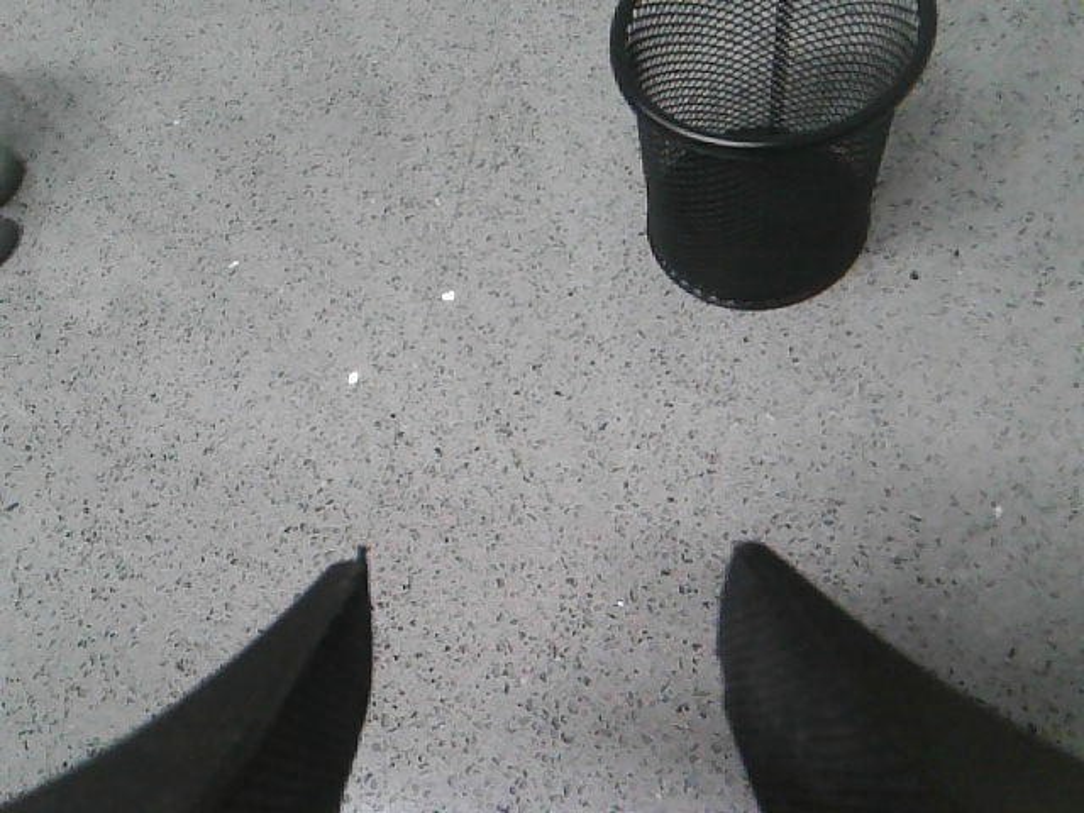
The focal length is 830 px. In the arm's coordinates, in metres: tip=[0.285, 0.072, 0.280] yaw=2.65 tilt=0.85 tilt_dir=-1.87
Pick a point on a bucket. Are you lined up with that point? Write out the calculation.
Bucket: at (771, 188)
Going straight down, the gripper lands at: (666, 720)
Gap right in the image: about 0.050 m
Gap up in the image: about 0.135 m
Image right, in the arm's axes = (cos(yaw), sin(yaw)) = (cos(2.65), sin(2.65)) = (-0.882, 0.472)
Image up, in the arm's axes = (-sin(yaw), cos(yaw)) = (-0.472, -0.882)
Move = gap right * image right + gap up * image up = 0.050 * (-0.882, 0.472) + 0.135 * (-0.472, -0.882) = (-0.108, -0.095) m
Goal = tip + move = (0.285, 0.072) + (-0.108, -0.095) = (0.177, -0.023) m
Length of the move = sqrt((-0.108)^2 + (-0.095)^2) = 0.144 m
Lined up (within 0.02 m)? 0.144 >= 0.02, so no
